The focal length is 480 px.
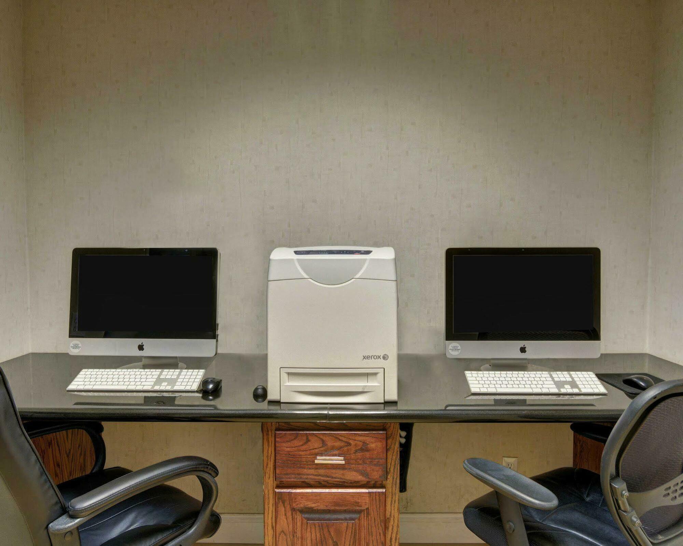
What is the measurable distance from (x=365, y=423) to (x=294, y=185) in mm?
1124

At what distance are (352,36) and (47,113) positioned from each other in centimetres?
142

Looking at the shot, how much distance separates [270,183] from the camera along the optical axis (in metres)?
2.16

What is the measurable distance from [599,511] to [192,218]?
1880mm

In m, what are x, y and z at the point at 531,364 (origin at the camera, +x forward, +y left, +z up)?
(1.90, -0.76, -0.36)

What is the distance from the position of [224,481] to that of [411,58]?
2.10 meters

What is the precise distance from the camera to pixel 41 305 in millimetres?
2201

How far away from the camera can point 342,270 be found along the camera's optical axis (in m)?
1.48

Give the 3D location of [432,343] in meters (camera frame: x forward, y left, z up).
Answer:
(2.18, -0.41, -0.32)

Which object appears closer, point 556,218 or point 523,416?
point 523,416

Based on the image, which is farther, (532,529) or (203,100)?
(203,100)

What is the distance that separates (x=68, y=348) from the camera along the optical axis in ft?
7.21

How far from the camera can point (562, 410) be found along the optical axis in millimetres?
1453

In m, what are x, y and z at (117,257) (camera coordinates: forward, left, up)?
(1.85, 0.87, 0.06)

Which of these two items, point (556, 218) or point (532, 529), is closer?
point (532, 529)

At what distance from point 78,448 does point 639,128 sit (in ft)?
9.22

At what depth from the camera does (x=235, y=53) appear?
2139mm

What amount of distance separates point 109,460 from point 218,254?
3.89 feet

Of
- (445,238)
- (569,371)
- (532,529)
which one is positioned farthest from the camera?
(445,238)

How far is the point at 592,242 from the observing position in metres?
2.15

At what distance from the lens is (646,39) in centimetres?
211

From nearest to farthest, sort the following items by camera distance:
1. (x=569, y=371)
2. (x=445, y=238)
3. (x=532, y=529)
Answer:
(x=532, y=529)
(x=569, y=371)
(x=445, y=238)

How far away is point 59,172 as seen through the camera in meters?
2.18
